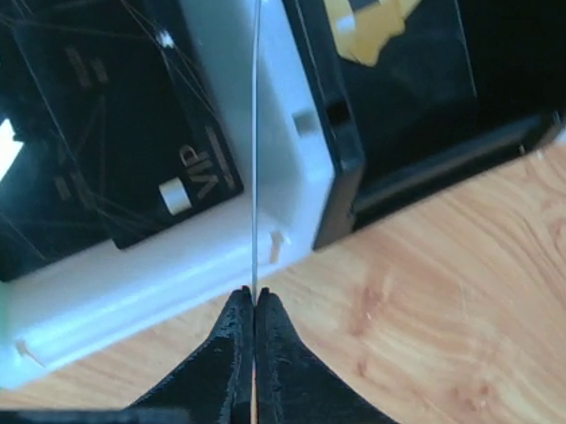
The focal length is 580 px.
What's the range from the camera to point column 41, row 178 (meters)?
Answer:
0.201
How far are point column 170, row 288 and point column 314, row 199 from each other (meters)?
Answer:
0.059
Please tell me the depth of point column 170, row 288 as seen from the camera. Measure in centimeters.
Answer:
19.9
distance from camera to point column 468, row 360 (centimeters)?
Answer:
30.3
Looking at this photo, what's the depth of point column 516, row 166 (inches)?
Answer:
11.6
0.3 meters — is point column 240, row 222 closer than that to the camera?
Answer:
Yes.
